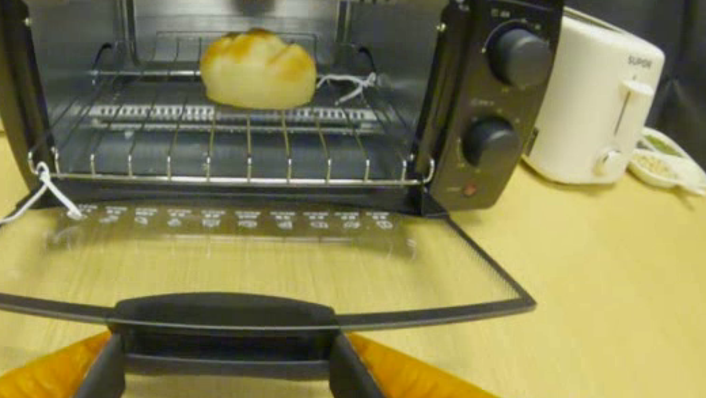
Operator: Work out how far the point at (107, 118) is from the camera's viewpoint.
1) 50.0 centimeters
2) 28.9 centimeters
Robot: 2
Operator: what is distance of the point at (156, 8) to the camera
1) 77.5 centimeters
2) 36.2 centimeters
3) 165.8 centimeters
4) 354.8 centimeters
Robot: 2
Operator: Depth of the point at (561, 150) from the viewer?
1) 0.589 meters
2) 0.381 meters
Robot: 2
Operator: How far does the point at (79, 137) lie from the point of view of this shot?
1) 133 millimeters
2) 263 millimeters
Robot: 2
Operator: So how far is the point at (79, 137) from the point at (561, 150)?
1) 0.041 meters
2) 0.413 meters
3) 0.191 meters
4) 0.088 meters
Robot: 2
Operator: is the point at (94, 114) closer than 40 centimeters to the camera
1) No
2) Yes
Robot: 2
